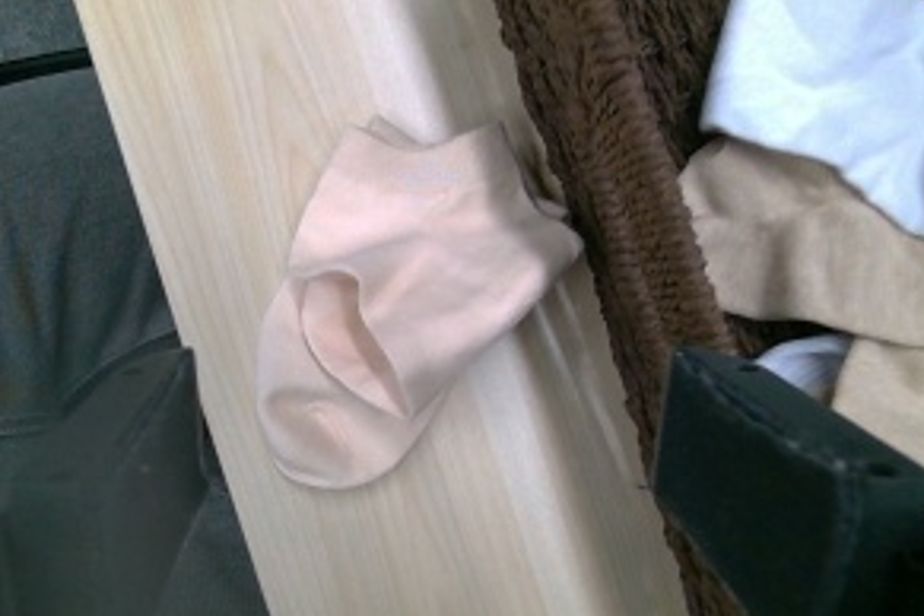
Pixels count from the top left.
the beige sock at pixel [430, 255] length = 14.5 cm
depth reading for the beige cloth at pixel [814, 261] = 24.0 cm
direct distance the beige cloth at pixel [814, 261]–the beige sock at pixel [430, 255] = 13.4 cm
